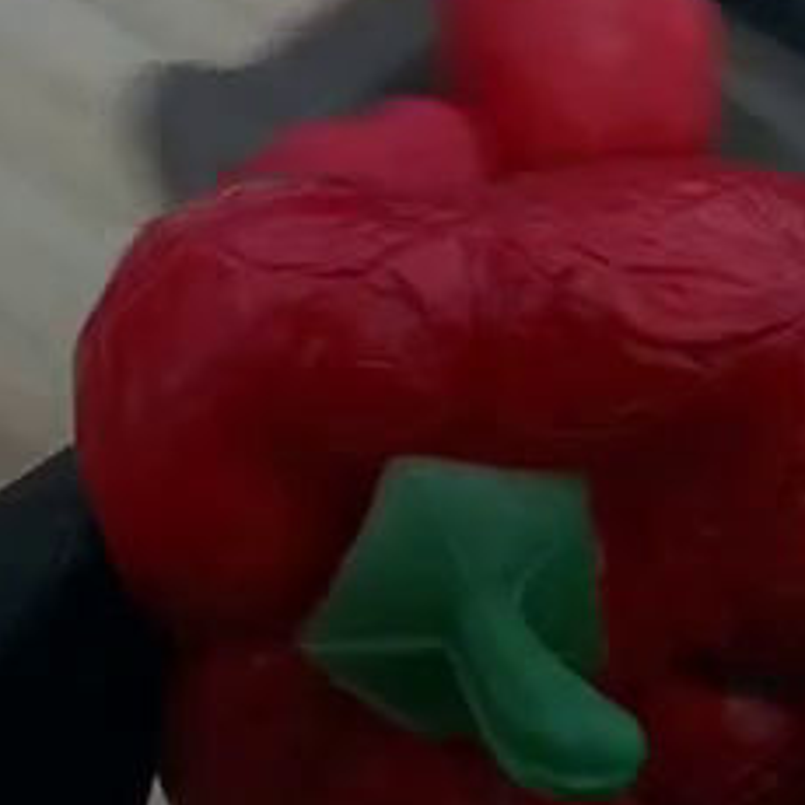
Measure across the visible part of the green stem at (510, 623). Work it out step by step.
Actual size ~ 1.8 cm
Edges: (453, 732), (584, 485)
Size in pixels = sqrt((584 - 453)**2 + (732 - 485)**2) = 280 px
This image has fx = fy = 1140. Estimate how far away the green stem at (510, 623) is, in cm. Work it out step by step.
Depth = focal length * actual size / size in pixels = 1140 * 1.8 / 280 = 7.3 cm
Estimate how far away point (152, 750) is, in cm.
8.7
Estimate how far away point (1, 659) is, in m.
0.06
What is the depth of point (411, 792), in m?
0.07
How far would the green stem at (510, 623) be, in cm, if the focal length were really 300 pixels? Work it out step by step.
Depth = focal length * actual size / size in pixels = 300 * 1.8 / 280 = 1.9 cm
